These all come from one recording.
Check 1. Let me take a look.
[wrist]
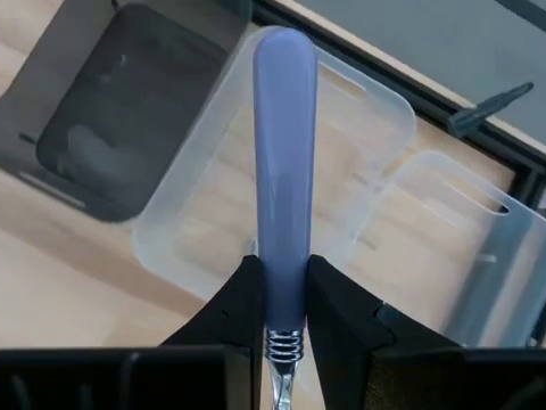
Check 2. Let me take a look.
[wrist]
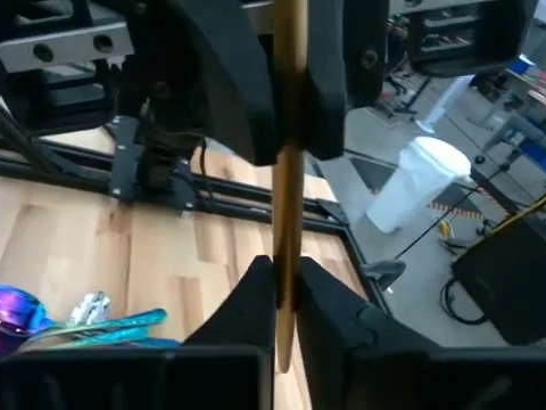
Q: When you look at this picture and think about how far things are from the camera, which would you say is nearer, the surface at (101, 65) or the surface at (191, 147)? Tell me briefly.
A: The surface at (101, 65), it seems.
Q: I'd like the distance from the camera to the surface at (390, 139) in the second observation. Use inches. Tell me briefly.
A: About 158.0 inches.
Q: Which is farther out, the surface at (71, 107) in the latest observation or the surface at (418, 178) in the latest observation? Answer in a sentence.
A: The more distant is the surface at (418, 178) in the latest observation.
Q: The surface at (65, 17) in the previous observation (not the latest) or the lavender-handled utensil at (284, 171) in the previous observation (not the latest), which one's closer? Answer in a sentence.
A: The lavender-handled utensil at (284, 171) in the previous observation (not the latest) is in front.
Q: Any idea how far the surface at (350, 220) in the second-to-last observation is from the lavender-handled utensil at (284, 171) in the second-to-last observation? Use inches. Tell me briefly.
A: Around 10.0 inches, point to point.
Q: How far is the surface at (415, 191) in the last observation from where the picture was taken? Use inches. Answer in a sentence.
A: It's about 89.2 inches away.
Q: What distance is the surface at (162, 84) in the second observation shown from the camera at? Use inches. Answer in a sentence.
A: The depth is 4.6 inches.
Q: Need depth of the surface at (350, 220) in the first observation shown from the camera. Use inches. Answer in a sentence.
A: The camera is 13.4 inches from the surface at (350, 220) in the first observation shown.
